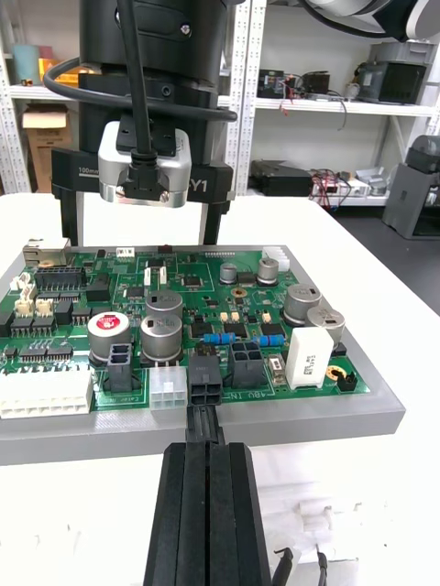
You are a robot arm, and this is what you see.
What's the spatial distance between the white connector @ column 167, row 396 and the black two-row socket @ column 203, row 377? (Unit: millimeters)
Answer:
Straight line: 16mm.
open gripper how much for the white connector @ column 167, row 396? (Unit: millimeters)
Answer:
Around 14mm across.
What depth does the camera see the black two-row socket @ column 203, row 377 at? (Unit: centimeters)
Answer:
13.7cm, roughly.
